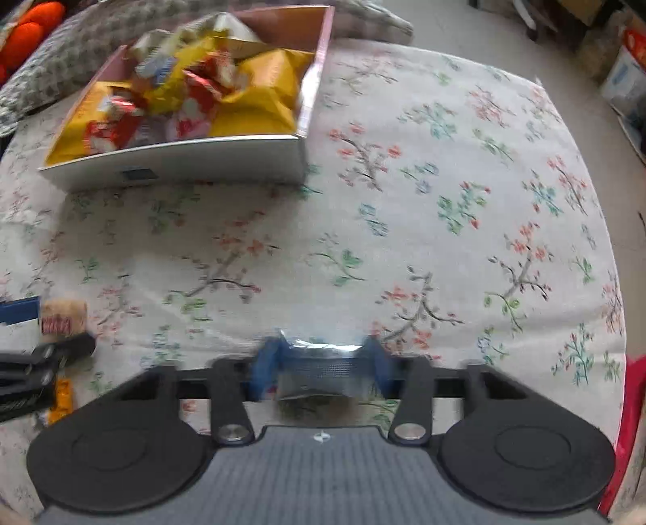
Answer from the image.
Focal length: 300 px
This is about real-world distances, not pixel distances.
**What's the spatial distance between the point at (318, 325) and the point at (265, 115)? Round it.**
about 5 inches

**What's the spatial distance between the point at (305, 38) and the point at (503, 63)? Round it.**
about 46 inches

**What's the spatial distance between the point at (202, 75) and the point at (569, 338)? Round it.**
about 12 inches

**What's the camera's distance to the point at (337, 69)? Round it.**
about 9 inches

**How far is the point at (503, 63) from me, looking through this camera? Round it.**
about 33 inches

